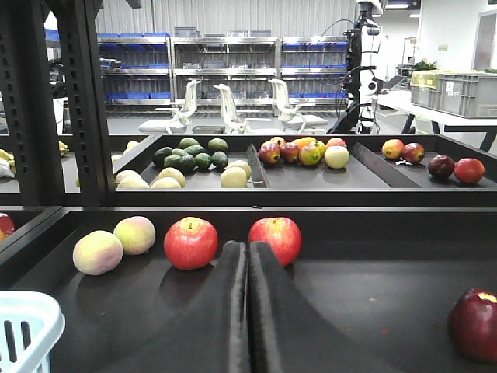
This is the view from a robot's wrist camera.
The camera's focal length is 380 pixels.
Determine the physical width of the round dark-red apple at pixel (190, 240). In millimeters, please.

95 mm.

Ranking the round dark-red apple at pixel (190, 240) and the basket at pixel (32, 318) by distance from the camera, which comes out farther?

The round dark-red apple.

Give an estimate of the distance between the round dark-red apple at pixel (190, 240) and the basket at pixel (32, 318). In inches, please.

12.9 in.

